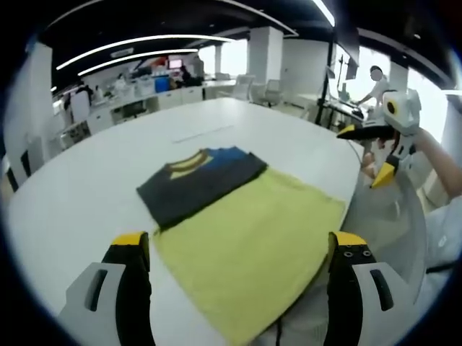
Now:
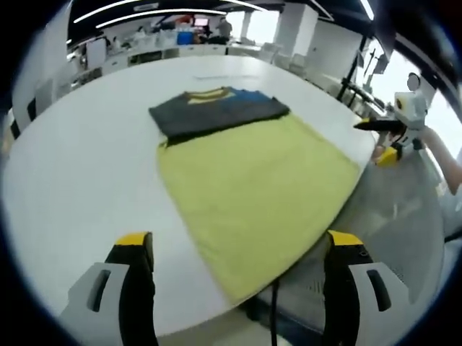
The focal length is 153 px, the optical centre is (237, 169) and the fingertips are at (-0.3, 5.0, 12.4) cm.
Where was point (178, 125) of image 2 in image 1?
[166, 209]
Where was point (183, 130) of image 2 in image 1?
[172, 216]
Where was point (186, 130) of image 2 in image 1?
[174, 214]
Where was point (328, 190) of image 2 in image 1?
[313, 238]
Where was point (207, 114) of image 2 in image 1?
[190, 190]
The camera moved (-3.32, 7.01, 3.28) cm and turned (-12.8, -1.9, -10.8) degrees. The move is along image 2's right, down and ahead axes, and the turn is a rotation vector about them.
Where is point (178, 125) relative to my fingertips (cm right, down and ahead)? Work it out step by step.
Same point in image 1: (166, 209)
Lens distortion: too large to triangulate
Estimated depth ≈ 26.3 cm
Right of the camera ≈ -10.9 cm
Down from the camera ≈ -8.2 cm
Offset = (right, down, depth) - fingertips = (-10.9, -8.2, 26.3) - (-0.3, 5.0, 12.4) = (-10.6, -13.2, 13.9) cm
Is that point where the fingertips would close? no
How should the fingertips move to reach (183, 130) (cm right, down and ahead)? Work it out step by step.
Same point in image 1: (172, 216)
Lens distortion: too large to triangulate
Estimated depth ≈ 25.2 cm
Right of the camera ≈ -9.4 cm
Down from the camera ≈ -6.7 cm
Offset = (right, down, depth) - fingertips = (-9.4, -6.7, 25.2) - (-0.3, 5.0, 12.4) = (-9.1, -11.7, 12.8) cm
Is that point where the fingertips would close? no
